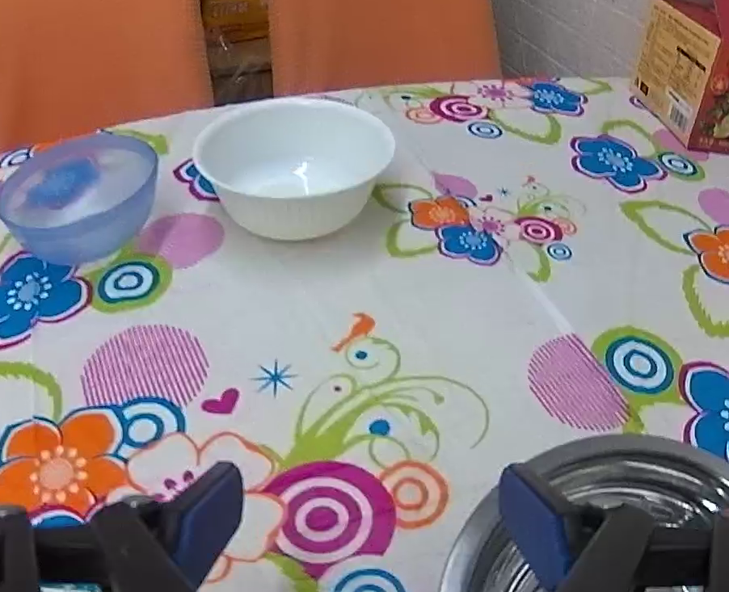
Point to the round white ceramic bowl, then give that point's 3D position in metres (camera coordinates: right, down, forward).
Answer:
(294, 167), at (-0.045, -0.083, 0.383)

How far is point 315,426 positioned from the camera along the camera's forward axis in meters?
0.253

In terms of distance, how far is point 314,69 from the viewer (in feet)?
2.809

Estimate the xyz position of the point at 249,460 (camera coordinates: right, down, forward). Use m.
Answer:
(-0.048, 0.067, 0.238)

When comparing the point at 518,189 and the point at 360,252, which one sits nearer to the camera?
the point at 360,252

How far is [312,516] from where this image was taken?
221mm

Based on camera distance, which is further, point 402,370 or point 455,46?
point 455,46

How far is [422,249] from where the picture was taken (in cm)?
34.1

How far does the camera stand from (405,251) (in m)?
0.339

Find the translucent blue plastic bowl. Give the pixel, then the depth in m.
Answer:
[80, 195], 0.345 m

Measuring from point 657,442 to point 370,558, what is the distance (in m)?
0.115

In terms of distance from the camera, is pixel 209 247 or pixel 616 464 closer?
pixel 616 464

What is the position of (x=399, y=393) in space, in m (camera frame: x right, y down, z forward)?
(0.016, 0.044, 0.267)

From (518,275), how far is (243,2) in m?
0.997

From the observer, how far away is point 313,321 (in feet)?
0.976

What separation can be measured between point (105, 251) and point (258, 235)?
89 millimetres

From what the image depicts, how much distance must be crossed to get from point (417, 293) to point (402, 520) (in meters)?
0.129

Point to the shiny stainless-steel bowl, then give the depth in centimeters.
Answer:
[632,473], 19.5 centimeters

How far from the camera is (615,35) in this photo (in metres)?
0.819

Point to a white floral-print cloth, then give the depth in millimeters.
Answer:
(444, 308), 308 millimeters

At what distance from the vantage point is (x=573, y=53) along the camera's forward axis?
3.059 ft
